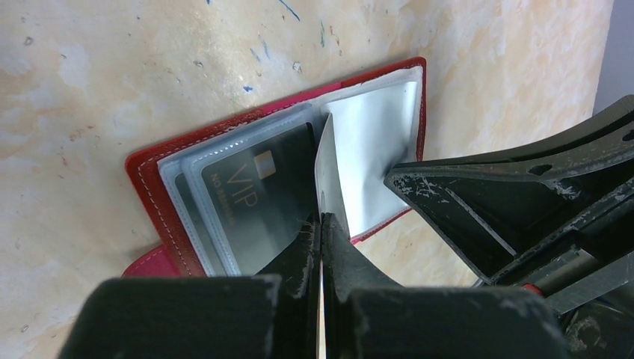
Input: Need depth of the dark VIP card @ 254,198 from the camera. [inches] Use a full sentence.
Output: From the lens, the dark VIP card @ 254,198 is about 5.6 inches away.
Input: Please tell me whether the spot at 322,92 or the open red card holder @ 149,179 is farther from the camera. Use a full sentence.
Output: In this photo, of the spot at 322,92 and the open red card holder @ 149,179, the more distant one is the spot at 322,92.
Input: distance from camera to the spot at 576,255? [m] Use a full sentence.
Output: From where the picture was taken, the spot at 576,255 is about 0.136 metres away.
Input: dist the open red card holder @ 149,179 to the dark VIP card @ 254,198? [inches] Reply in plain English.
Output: Straight-line distance, the open red card holder @ 149,179 to the dark VIP card @ 254,198: 1.6 inches.
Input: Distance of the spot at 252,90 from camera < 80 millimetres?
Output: no
